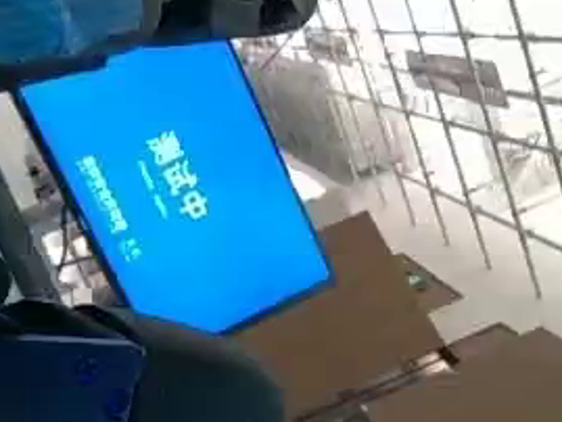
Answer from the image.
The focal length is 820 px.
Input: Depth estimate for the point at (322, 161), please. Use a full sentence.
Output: From the lens, the point at (322, 161) is about 5.50 meters away.
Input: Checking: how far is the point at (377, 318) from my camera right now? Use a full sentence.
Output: The scene depth at the point at (377, 318) is 3.79 meters.
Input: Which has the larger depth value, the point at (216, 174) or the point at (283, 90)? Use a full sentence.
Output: As for the point at (216, 174) and the point at (283, 90), the farther away is the point at (283, 90).
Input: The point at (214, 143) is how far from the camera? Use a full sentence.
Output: From the viewpoint of this photo, the point at (214, 143) is 1.29 meters away.
